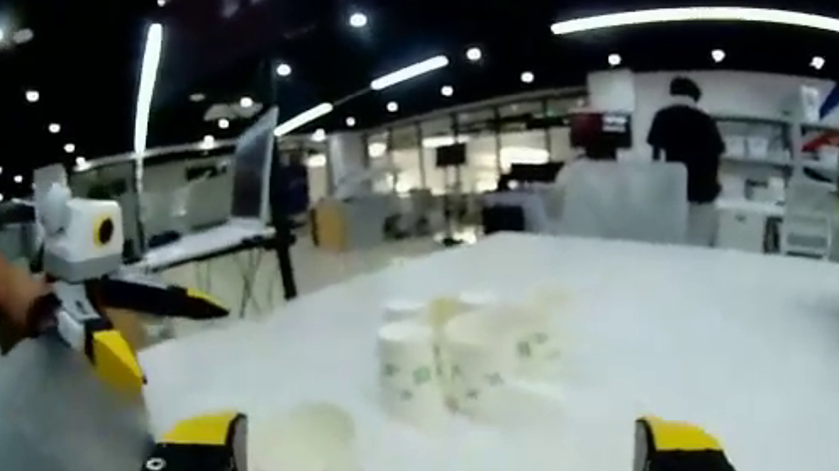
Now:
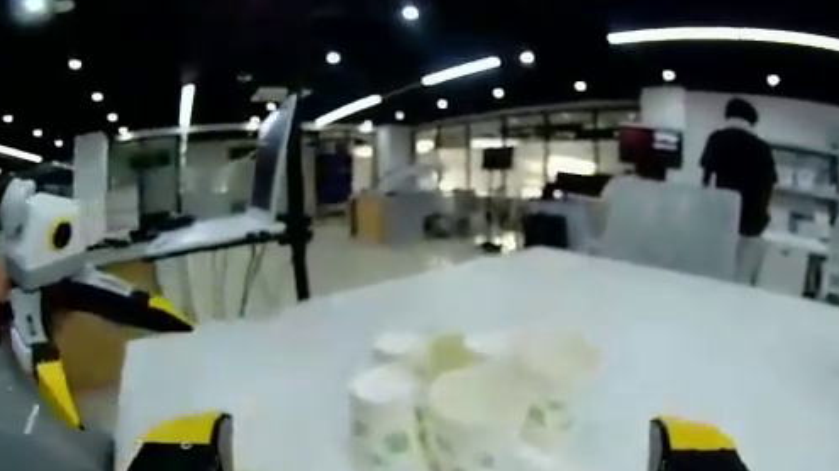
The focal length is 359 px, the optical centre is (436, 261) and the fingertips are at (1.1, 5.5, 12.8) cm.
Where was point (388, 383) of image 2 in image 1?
[408, 329]
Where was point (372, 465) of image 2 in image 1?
[401, 399]
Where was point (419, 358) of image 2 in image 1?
[426, 312]
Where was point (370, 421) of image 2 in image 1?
[398, 360]
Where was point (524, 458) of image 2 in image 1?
[521, 385]
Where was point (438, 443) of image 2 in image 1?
[453, 371]
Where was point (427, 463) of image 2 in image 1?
[445, 394]
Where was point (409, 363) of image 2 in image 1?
[419, 316]
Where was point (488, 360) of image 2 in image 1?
[483, 307]
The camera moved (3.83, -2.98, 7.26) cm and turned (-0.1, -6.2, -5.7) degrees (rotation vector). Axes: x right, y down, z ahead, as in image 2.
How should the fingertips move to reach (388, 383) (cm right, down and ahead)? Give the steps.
Match in image 1: (408, 329)
Lens distortion: too large to triangulate
Estimated depth ≈ 25.2 cm
Right of the camera ≈ -3.5 cm
Down from the camera ≈ 9.0 cm
From the fingertips = (right, down, depth) - fingertips = (-3.5, 9.0, 25.2) - (1.1, 5.5, 12.8) = (-4.6, 3.5, 12.4) cm
Is that point where the fingertips would close? no
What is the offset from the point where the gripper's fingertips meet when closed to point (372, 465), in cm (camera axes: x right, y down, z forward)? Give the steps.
Match in image 1: (401, 399)
Lens distortion: too large to triangulate
Estimated depth ≈ 24.1 cm
Right of the camera ≈ -5.0 cm
Down from the camera ≈ 15.7 cm
From the fingertips = (right, down, depth) - fingertips = (-5.0, 15.7, 24.1) - (1.1, 5.5, 12.8) = (-6.1, 10.2, 11.3) cm
Is that point where the fingertips would close? no
